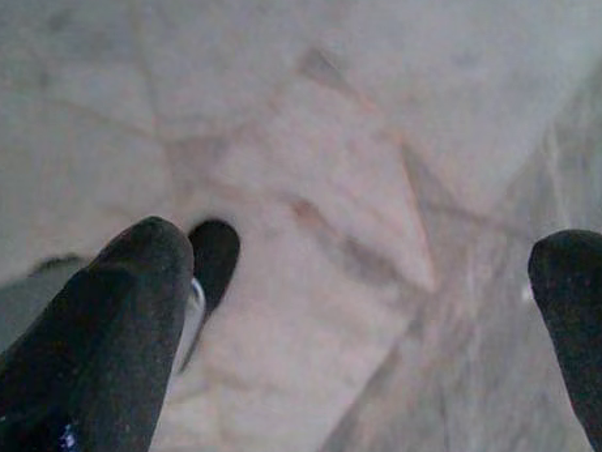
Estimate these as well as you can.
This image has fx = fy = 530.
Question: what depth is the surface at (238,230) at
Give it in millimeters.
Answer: 657

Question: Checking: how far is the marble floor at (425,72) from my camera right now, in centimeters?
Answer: 67.6

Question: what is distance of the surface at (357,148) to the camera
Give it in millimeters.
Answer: 669

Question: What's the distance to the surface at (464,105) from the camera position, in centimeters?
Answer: 68.2

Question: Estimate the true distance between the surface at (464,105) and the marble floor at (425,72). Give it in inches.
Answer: 2.7

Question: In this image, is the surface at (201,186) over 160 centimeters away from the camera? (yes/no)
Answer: no

